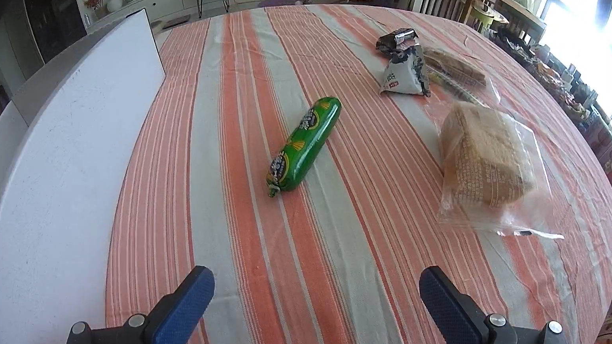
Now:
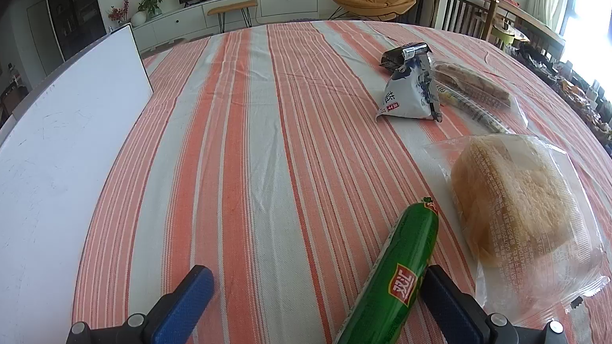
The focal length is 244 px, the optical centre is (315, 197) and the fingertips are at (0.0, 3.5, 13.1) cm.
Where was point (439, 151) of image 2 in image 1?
[430, 118]
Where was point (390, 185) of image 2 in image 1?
[396, 141]
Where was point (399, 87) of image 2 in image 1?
[398, 69]
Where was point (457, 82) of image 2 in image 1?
[441, 64]
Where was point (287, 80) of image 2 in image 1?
[300, 59]
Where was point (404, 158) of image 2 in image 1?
[404, 122]
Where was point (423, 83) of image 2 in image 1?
[416, 67]
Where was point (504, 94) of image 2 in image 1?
[481, 75]
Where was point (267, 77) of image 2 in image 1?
[281, 56]
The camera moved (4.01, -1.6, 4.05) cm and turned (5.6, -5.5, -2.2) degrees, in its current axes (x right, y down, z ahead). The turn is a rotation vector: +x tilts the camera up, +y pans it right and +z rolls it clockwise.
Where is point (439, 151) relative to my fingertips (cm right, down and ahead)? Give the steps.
Match in image 1: (430, 118)
Lens distortion: too large to triangulate
Depth ≈ 16.1 cm
Right of the camera ≈ 9.1 cm
Down from the camera ≈ -3.4 cm
From the fingertips = (right, down, depth) - fingertips = (9.1, -3.4, 16.1) - (0.0, 3.5, 13.1) = (9.1, -6.9, 3.0) cm
Would the fingertips close on that exact spot? no
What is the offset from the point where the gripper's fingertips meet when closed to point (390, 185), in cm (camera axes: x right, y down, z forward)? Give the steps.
Match in image 1: (396, 141)
Lens distortion: too large to triangulate
Depth ≈ 14.2 cm
Right of the camera = (x - centre x) · depth / focal length = (390 - 315) · 14.2 / 244 = 4.4 cm
Down from the camera = (y - centre y) · depth / focal length = (185 - 197) · 14.2 / 244 = -0.7 cm
From the fingertips = (right, down, depth) - fingertips = (4.4, -0.7, 14.2) - (0.0, 3.5, 13.1) = (4.4, -4.2, 1.1) cm
Would the fingertips close on that exact spot? no
